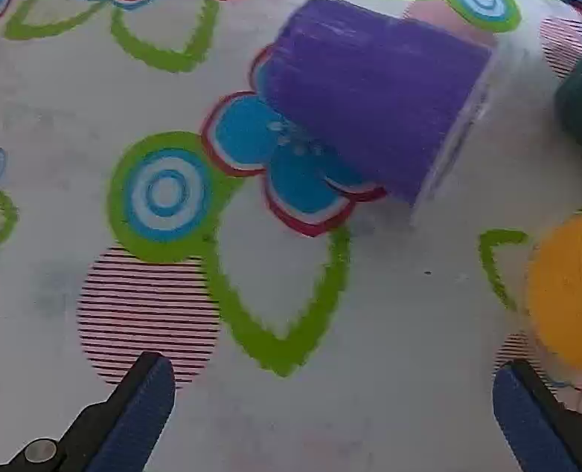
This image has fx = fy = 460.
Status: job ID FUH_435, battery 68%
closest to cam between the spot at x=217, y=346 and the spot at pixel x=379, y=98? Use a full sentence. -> The nearer to the camera, of the spot at x=217, y=346 and the spot at pixel x=379, y=98, is the spot at pixel x=379, y=98.
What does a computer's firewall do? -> It monitors network traffic and blocks connections that are not allowed.
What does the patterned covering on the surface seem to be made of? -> It seems to be made of fabric or smooth vinyl.
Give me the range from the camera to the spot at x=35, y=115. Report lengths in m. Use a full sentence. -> The scene depth at the spot at x=35, y=115 is 0.192 m.
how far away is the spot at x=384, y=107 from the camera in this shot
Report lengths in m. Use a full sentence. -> The spot at x=384, y=107 has a depth from the camera of 0.137 m.
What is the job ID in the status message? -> FUH_435
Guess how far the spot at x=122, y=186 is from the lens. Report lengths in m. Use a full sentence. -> The camera is separated from the spot at x=122, y=186 by 0.184 m.
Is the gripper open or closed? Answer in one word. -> Open
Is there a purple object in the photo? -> Yes, there is.
